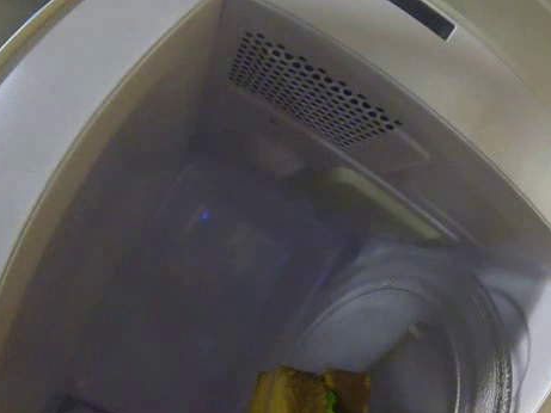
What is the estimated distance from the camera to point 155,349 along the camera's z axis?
28.5 cm

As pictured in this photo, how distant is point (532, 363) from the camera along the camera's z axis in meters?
0.116

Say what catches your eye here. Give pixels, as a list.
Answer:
- clear round glass turntable (475, 371)
- perforated vent panel (312, 91)

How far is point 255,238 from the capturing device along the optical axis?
30.5cm

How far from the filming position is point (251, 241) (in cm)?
30.4

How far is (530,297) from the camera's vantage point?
13.5 centimetres

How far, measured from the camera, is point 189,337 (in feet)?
0.960

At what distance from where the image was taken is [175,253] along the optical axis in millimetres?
291

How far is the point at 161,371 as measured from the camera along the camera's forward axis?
284mm
